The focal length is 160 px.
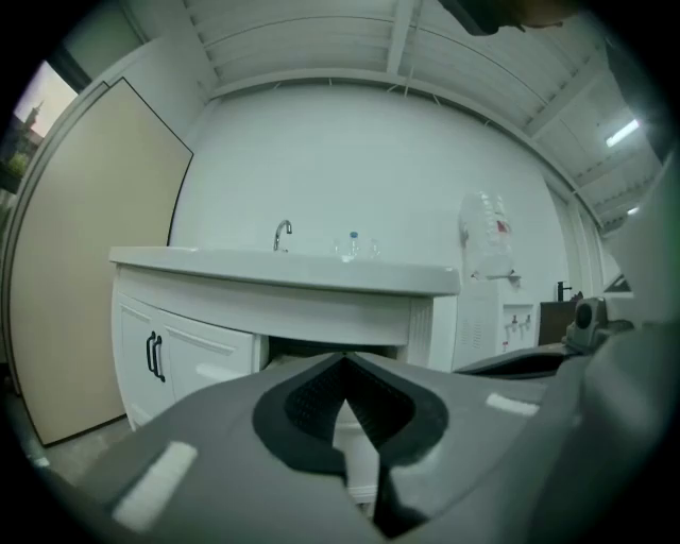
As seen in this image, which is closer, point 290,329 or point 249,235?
point 290,329

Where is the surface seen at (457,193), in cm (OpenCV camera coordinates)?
(74.2, -50.4, 83.9)

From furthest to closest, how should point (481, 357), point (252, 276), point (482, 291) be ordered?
1. point (482, 291)
2. point (481, 357)
3. point (252, 276)

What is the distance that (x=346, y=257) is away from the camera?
0.245 metres

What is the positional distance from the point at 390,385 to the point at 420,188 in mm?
1046

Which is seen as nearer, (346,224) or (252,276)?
(252,276)

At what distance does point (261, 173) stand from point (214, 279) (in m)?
0.872

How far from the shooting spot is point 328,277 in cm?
23.9

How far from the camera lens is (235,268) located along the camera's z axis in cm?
23.9

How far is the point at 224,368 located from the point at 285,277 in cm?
23.7

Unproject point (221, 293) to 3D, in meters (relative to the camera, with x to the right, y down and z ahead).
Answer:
(-0.243, 0.044, 0.278)

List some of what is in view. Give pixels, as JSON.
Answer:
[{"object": "drawer", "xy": [309, 350]}]

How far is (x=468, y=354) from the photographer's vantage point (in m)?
0.602

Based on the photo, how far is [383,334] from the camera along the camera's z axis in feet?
0.913

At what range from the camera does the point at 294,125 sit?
35.92 inches

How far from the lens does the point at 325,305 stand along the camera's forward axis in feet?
0.930

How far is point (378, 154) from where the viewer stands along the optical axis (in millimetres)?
861

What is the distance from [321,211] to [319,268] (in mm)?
642
